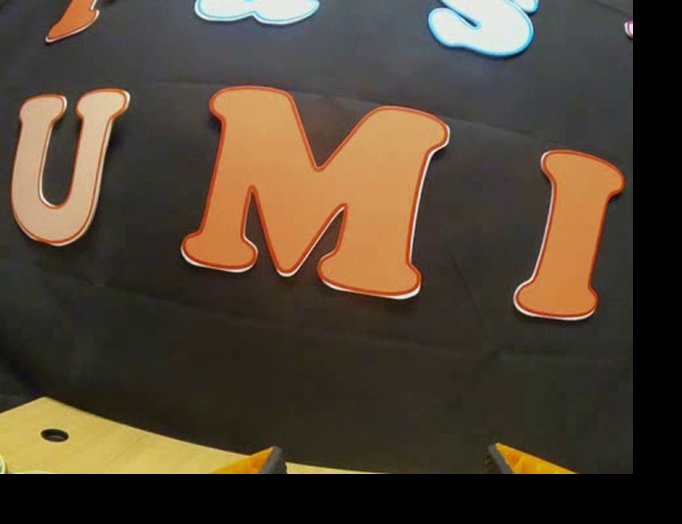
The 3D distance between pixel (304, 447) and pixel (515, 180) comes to 59.5 cm.
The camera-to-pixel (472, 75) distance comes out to 57.3 cm.
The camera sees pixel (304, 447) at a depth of 63.1 cm.
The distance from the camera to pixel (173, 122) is 60.8 cm.
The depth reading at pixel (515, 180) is 56.5 cm.
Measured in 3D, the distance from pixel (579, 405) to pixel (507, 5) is 80.5 cm.
